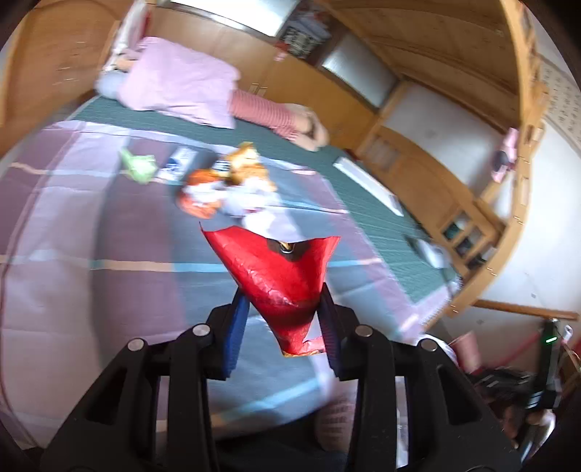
1. Depth to the spot at pixel (x=221, y=266), please. Give it in millimeters.
323 mm
2. Give the depth of the spot at pixel (x=296, y=81) relative to the camera. Give it in millimeters.
1235 mm
3. camera to the spot at pixel (x=315, y=73) longer than camera to the spot at pixel (x=133, y=384)?
yep
4. Work out which of the spot at pixel (x=384, y=289) and the spot at pixel (x=472, y=250) is closer to the camera.
the spot at pixel (x=384, y=289)
5. What's the camera's distance to the spot at pixel (x=114, y=352)? Give it in millimeters.
156 mm
6. If you stretched a string from the spot at pixel (x=315, y=73) straight to the spot at pixel (x=133, y=384), how long would it be? Give it in millimeters.
1663 mm
